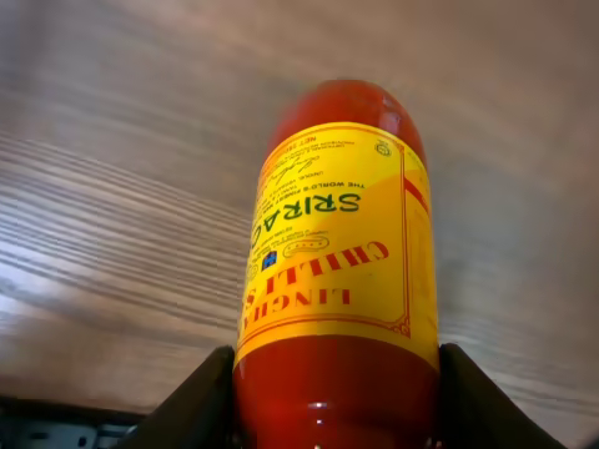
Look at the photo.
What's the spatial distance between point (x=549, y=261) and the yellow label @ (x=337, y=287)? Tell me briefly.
approx 46.9 cm

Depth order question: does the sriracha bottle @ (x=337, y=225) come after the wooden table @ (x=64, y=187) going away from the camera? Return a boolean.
false

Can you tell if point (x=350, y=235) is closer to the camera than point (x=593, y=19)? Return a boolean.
true

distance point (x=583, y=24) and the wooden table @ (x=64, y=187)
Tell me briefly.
50.9 cm or so.

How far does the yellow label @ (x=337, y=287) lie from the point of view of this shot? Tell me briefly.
Its depth is about 7.6 cm.

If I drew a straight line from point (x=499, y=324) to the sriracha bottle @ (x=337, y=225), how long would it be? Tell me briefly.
Best guess: 45.5 cm.

